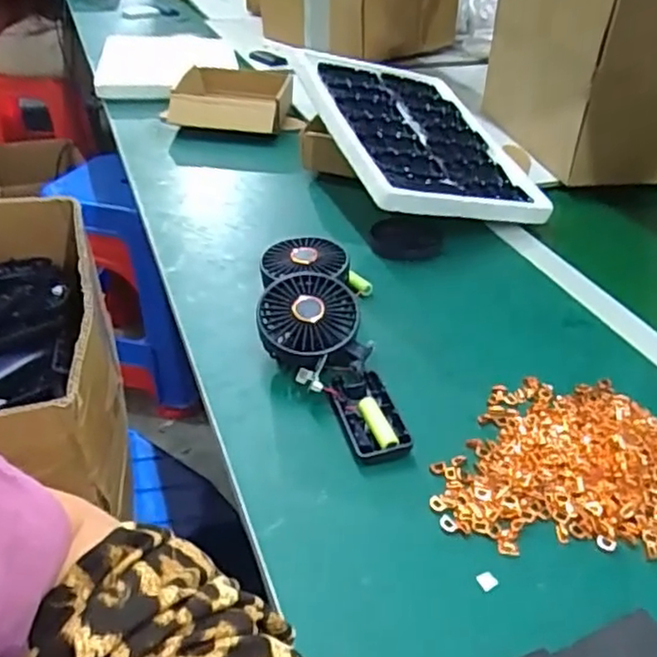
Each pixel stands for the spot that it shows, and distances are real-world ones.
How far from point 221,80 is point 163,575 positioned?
0.954 metres

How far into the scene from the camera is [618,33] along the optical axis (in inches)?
30.84

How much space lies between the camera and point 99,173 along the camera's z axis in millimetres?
1489

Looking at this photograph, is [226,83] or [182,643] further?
[226,83]

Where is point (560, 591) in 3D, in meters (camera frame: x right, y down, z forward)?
(0.145, 0.165, 0.397)

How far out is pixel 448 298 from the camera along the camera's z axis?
66.0 centimetres

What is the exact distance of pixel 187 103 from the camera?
40.26 inches

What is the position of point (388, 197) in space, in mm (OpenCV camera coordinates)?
(65, -140, 696)

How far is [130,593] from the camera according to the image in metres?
0.284

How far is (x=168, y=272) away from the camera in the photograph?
27.78 inches

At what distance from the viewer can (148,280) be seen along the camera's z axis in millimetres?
1284

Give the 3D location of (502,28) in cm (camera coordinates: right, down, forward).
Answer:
(28.8, -49.7, 107.0)

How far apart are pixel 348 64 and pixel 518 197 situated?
1.071ft

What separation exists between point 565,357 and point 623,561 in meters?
0.212

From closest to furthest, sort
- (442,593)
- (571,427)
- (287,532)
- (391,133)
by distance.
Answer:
(442,593) → (287,532) → (571,427) → (391,133)

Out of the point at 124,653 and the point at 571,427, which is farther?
the point at 571,427

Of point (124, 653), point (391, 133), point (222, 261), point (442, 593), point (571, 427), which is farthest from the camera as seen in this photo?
point (391, 133)

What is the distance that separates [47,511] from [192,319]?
14.02 inches

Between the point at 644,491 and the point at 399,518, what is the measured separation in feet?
0.588

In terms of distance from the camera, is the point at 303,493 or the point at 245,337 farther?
the point at 245,337

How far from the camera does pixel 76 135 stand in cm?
216.5

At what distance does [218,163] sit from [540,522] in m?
0.699

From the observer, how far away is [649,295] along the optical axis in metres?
0.921
